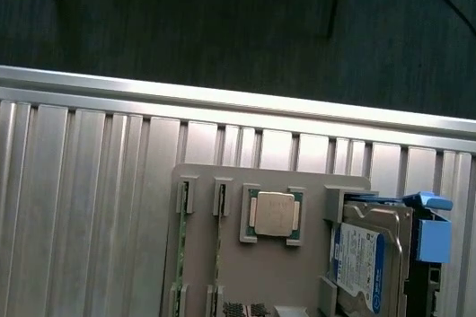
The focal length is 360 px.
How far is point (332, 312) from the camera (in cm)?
33.0
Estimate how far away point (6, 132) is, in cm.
36.7
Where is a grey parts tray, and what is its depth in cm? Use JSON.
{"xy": [251, 267], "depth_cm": 36.5}
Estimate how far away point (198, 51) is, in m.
1.229
